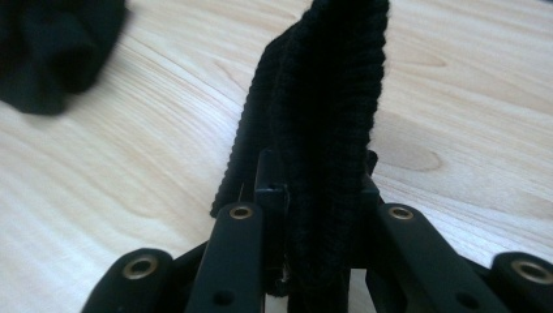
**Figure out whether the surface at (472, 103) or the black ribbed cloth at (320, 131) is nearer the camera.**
The black ribbed cloth at (320, 131).

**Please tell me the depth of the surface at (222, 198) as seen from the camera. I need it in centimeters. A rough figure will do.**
11 centimeters.

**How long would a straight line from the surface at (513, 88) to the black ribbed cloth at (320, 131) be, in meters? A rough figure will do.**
0.14 meters.

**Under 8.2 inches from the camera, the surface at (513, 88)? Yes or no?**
Yes.

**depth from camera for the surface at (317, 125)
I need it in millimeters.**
81 millimeters.

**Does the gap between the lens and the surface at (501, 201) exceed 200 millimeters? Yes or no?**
No.

